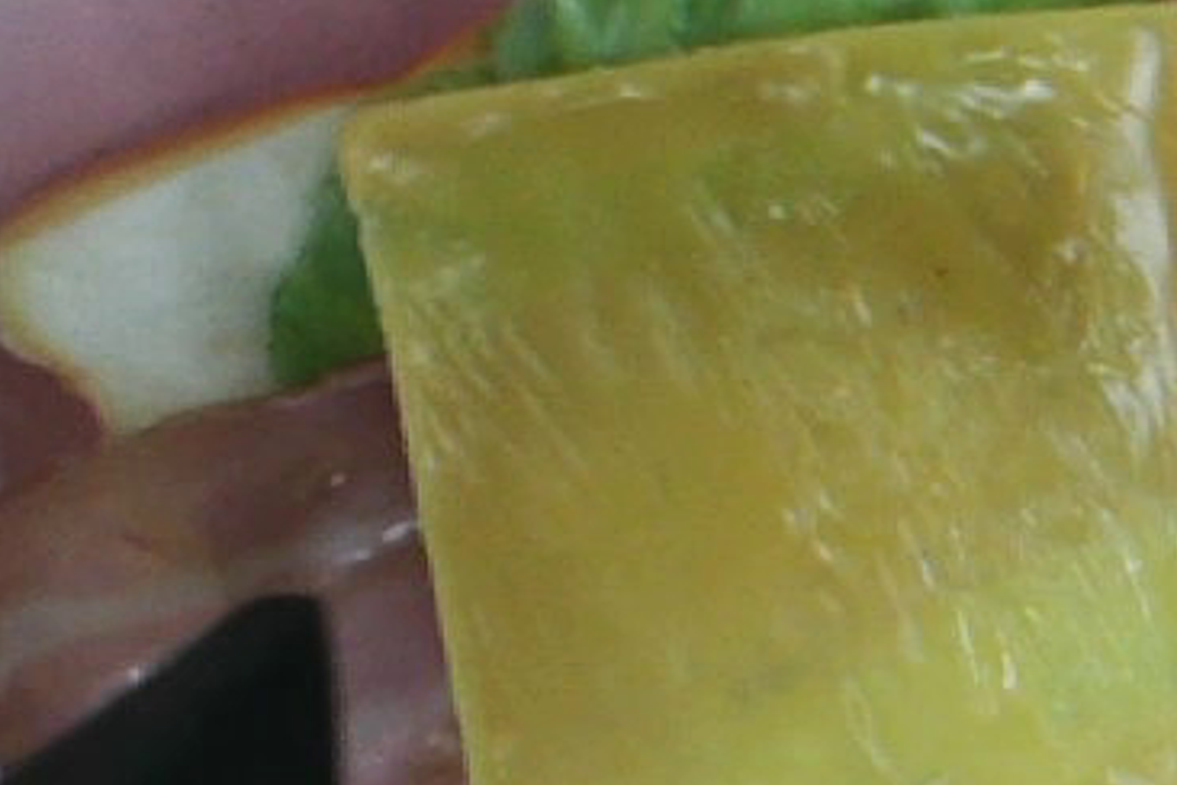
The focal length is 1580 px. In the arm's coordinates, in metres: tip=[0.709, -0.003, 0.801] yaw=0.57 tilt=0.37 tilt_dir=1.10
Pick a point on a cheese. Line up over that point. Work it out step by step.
Cheese: pixel (792, 497)
Spot straight below the gripper: (764, 640)
Error right in the image ≈ 0.003 m
Error up in the image ≈ 0.011 m
Image right, in the arm's axes = (cos(yaw), sin(yaw)) = (cos(0.57), sin(0.57)) = (0.842, 0.540)
Image up, in the arm's axes = (-sin(yaw), cos(yaw)) = (-0.540, 0.842)
Move = error right * image right + error up * image up = 0.003 * (0.842, 0.540) + 0.011 * (-0.540, 0.842) = (-0.003, 0.011) m
New position = tip + move = (0.709, -0.003) + (-0.003, 0.011) = (0.706, 0.008) m
Distance to move = sqrt((-0.003)^2 + 0.011^2) = 0.011 m
Lined up before the move (within 0.02 m)? 0.011 < 0.02, so yes
